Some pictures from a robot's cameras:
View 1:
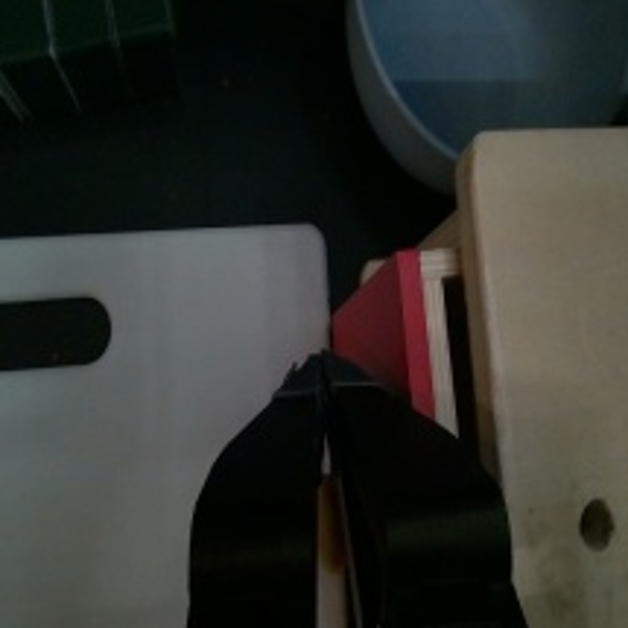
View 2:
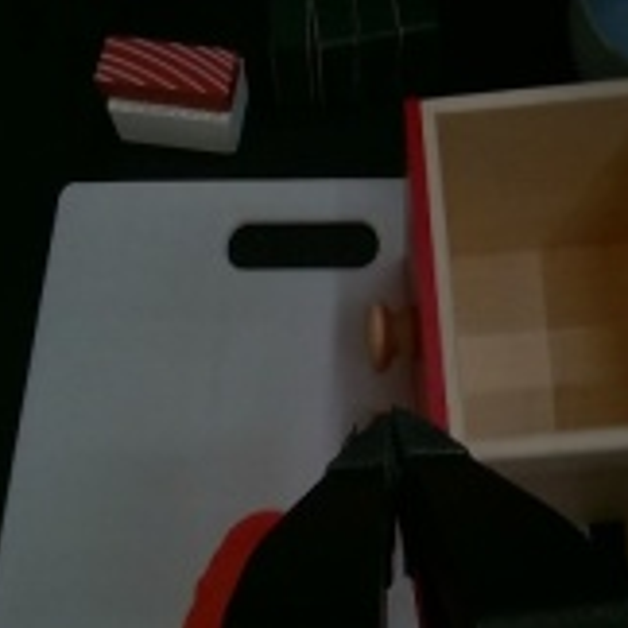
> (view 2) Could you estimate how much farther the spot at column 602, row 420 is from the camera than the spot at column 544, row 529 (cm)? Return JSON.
{"answer_cm": 18.6}
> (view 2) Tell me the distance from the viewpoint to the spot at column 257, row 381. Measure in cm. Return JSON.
{"answer_cm": 30.3}
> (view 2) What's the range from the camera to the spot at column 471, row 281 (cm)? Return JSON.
{"answer_cm": 30.3}
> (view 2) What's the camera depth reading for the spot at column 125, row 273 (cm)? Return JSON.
{"answer_cm": 33.1}
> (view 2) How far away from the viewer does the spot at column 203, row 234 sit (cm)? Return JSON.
{"answer_cm": 33.5}
